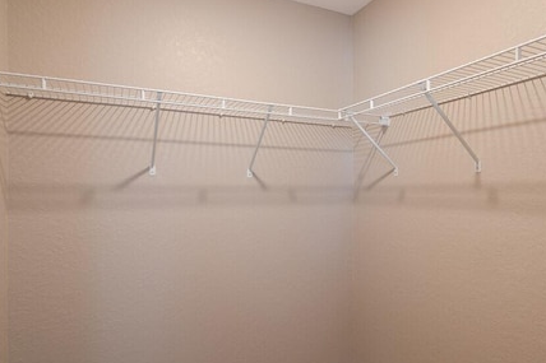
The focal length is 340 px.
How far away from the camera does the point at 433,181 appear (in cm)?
152

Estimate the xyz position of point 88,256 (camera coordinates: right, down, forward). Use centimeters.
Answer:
(-79, 33, 154)

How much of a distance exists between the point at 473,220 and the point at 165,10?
5.54 feet

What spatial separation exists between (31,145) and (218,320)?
1140mm

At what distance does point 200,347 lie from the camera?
5.57 ft

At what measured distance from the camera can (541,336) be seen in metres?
1.08

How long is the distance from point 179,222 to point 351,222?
39.9 inches

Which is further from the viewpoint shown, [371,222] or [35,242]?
[371,222]

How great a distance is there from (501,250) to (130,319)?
1599mm

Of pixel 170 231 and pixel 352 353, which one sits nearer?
pixel 170 231

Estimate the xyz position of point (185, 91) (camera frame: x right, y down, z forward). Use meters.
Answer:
(-0.42, -0.44, 1.74)

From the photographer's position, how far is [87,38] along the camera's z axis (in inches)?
62.1

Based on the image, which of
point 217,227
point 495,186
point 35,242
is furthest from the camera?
point 217,227

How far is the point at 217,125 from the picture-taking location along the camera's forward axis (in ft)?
5.83

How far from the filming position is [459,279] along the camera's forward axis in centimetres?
138

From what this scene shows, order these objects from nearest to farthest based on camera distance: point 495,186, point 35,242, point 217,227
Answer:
point 495,186, point 35,242, point 217,227

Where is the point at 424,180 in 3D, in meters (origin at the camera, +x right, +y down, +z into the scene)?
(0.72, 0.00, 1.57)

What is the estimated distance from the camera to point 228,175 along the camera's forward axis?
179 cm

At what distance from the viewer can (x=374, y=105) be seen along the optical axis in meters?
1.85

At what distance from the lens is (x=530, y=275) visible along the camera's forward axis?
1.12 metres

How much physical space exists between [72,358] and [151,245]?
56 centimetres

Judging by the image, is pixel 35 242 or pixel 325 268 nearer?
pixel 35 242

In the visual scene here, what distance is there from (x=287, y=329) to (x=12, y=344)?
1.23 meters
